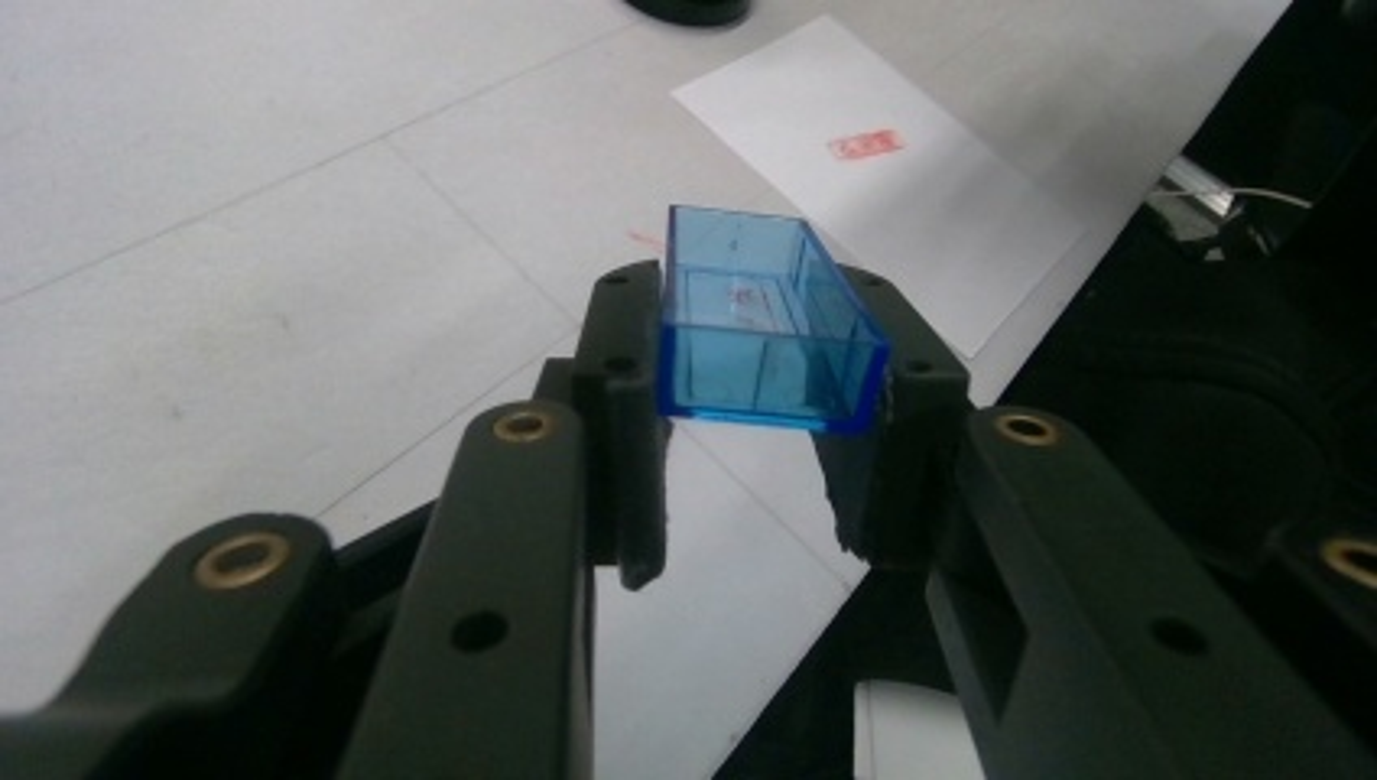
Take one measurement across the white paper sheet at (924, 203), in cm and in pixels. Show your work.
True span: about 14.7 cm
Endpoints: (755, 53), (1027, 295)
Span in pixels = sqrt((1027 - 755)^2 + (295 - 53)^2) = 364 px
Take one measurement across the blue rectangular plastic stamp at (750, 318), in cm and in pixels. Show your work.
True span: about 2.8 cm
Endpoints: (663, 309), (882, 332)
Span in pixels = sqrt((882 - 663)^2 + (332 - 309)^2) = 220 px
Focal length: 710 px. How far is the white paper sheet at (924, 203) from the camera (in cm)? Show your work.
Depth = focal length * true span / span in pixels = 710 * 14.7 / 364 = 28.7 cm
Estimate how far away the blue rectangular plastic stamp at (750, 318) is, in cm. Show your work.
Depth = focal length * true span / span in pixels = 710 * 2.8 / 220 = 9.0 cm
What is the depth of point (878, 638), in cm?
20.1
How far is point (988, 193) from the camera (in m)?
0.287
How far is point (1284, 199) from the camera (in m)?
0.768
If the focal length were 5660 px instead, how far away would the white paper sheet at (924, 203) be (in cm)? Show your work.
Depth = focal length * true span / span in pixels = 5660 * 14.7 / 364 = 228.6 cm
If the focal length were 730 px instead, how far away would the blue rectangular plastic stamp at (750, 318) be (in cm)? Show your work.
Depth = focal length * true span / span in pixels = 730 * 2.8 / 220 = 9.3 cm
